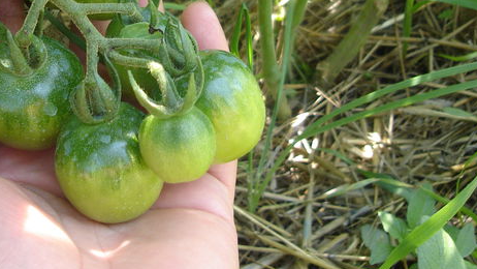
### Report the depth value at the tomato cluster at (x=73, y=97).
Along the camera's viewing axis, the tomato cluster at (x=73, y=97) is 28.8cm out.

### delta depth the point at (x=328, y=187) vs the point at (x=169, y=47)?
The point at (x=328, y=187) is farther from the camera than the point at (x=169, y=47) by 12.5cm.

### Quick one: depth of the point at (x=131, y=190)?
The point at (x=131, y=190) has a depth from the camera of 28.4cm.

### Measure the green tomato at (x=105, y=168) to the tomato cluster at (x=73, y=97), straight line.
The actual distance between the green tomato at (x=105, y=168) and the tomato cluster at (x=73, y=97) is close to 2.1cm.

